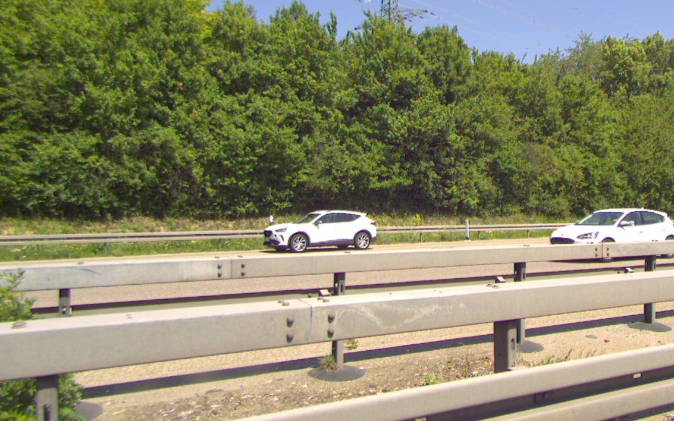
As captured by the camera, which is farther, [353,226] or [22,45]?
[22,45]

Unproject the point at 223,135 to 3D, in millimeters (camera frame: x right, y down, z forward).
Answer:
(-5196, -3381, 28283)

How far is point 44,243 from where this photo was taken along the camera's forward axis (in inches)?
825

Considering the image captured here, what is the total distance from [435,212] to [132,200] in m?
16.9

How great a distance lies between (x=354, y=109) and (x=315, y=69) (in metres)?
5.73

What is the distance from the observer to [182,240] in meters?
23.3

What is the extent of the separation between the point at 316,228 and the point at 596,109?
3275cm

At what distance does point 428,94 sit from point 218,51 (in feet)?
38.2

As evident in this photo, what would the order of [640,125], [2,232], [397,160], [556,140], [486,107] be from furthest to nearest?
[640,125] > [556,140] > [486,107] > [397,160] > [2,232]

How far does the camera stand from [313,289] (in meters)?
10.0

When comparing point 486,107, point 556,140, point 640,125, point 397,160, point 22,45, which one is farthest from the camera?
point 640,125

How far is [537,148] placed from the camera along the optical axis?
40.7 meters

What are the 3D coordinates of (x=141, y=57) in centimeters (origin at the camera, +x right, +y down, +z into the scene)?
(-816, -622, 2582)

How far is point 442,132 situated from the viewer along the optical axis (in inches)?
1350

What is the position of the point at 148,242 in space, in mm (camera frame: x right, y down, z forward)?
(-6813, 1106, 22595)

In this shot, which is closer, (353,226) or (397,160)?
(353,226)

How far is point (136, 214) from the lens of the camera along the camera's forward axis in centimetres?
2662

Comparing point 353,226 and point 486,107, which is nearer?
point 353,226

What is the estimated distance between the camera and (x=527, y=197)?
129 ft

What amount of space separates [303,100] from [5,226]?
14.2 metres

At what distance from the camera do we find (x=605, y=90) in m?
57.6

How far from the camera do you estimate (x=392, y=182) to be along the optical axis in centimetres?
3311

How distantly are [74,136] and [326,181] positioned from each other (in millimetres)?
11432
